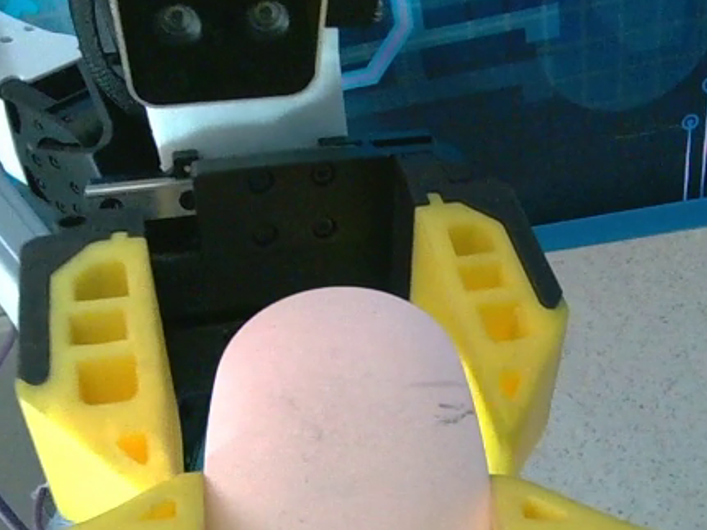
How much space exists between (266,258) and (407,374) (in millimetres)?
79

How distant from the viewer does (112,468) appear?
0.345 feet

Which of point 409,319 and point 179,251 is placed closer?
point 409,319

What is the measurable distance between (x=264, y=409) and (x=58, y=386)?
43 millimetres

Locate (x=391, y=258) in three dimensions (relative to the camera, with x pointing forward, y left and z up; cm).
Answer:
(17.4, -1.0, 0.2)

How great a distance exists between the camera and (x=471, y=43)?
0.67 meters

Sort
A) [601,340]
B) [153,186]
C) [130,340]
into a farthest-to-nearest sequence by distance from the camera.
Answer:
[601,340] → [153,186] → [130,340]

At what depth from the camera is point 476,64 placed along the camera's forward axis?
2.246 feet

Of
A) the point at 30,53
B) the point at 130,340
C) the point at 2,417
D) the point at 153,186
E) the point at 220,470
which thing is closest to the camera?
the point at 220,470

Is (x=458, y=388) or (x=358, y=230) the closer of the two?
(x=458, y=388)

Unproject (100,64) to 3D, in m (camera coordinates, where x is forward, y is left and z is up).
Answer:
(0.209, 0.083, 0.065)

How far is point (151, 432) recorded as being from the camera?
0.11 metres

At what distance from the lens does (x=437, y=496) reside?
85 mm

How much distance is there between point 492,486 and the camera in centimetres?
8.5

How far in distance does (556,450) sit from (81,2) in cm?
43.7

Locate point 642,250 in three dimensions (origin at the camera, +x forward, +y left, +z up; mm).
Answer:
(680, -305, 15)

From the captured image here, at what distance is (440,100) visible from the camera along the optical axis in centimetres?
70.6

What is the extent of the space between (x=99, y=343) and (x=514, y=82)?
0.65 metres

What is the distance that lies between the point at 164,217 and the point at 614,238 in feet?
2.15

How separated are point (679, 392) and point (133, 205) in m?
0.48

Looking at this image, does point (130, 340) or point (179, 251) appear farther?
point (179, 251)

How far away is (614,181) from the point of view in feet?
2.46

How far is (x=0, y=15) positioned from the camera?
1.028 ft
